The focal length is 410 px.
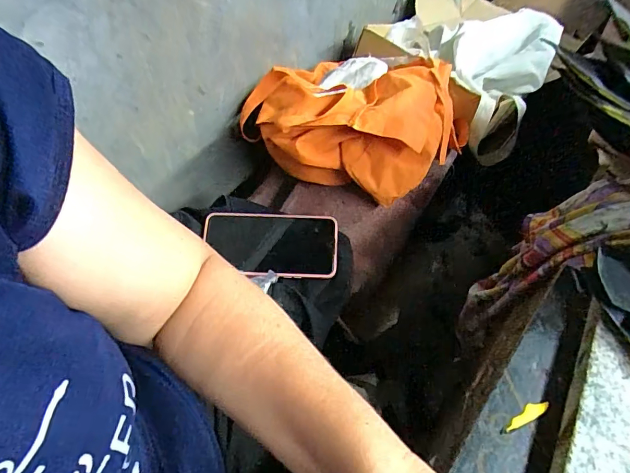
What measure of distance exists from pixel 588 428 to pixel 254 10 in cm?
67.2

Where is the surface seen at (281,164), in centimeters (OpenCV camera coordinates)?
(-4.7, -10.2, 58.2)

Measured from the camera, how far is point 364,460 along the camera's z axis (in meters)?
0.193

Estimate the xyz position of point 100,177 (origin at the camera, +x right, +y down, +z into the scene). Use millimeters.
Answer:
(-115, -32, 222)

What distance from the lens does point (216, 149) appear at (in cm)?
66.2

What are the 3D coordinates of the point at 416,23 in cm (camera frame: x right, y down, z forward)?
(19.3, -40.3, 78.1)

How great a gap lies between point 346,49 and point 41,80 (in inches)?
26.73

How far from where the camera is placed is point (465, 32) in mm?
753

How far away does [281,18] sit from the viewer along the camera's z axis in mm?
678

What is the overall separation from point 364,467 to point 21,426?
0.147 metres

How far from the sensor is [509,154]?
0.712m

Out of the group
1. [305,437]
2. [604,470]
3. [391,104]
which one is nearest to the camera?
[305,437]

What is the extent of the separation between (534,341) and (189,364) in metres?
0.248

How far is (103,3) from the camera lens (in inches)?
16.28

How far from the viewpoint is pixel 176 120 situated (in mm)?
576

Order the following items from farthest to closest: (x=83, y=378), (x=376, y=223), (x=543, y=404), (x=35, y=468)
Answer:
1. (x=376, y=223)
2. (x=543, y=404)
3. (x=83, y=378)
4. (x=35, y=468)

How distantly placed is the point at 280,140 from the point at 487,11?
780 mm

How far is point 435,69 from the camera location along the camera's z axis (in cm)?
51.7

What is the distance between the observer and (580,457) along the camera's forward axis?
249 mm

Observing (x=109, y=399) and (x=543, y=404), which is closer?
(x=109, y=399)

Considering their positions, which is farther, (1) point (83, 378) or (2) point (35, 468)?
(1) point (83, 378)

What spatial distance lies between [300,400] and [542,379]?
0.181m

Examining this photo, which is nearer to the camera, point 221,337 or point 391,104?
point 221,337
